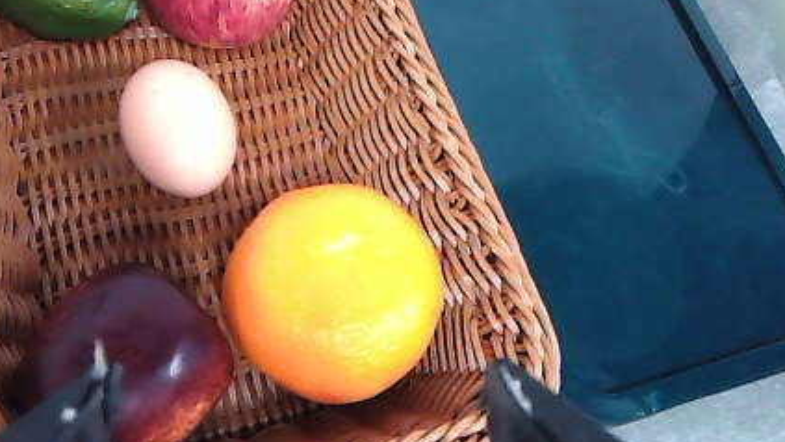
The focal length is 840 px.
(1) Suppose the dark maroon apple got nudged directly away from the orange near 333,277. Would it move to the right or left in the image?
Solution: left
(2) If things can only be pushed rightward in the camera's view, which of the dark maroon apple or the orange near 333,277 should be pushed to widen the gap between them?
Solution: the orange
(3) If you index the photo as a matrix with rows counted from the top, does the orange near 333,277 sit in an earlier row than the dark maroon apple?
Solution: yes
